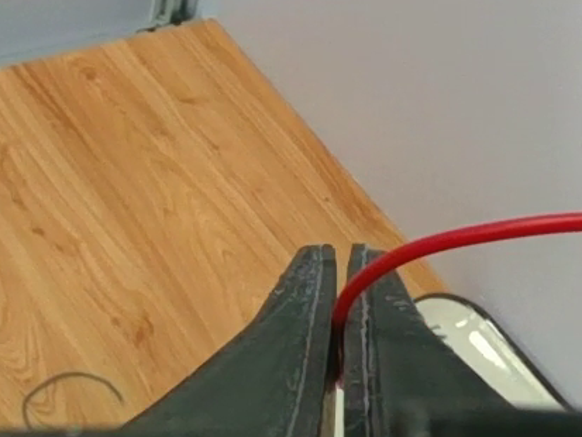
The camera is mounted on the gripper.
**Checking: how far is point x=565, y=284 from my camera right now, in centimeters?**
64.4cm.

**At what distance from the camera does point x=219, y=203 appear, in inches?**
29.3in.

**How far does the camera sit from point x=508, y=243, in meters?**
0.676m.

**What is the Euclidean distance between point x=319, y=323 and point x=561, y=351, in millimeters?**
599mm.

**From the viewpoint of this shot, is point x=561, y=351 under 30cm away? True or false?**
False.

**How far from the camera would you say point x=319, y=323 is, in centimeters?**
10.9cm.

